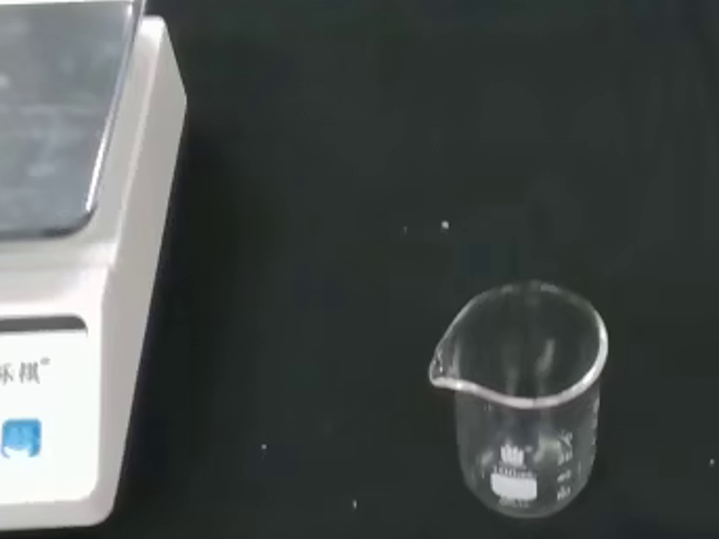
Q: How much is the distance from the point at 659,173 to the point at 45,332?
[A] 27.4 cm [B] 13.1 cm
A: [A]
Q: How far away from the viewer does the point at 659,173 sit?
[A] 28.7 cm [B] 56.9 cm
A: [B]
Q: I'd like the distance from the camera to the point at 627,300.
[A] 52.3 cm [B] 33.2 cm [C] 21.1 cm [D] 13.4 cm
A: [A]
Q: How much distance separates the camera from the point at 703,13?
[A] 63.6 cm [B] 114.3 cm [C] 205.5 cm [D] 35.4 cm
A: [A]
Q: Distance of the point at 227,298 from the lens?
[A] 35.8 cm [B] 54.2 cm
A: [B]
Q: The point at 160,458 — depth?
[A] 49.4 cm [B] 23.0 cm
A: [A]
